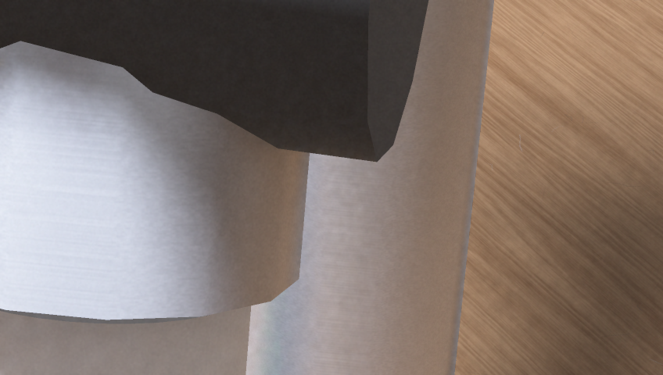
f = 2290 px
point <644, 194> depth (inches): 46.2
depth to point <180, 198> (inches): 13.9
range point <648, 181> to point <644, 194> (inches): 0.5
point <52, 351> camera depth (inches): 14.3
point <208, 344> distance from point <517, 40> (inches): 36.8
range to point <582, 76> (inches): 49.7
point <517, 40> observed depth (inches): 50.8
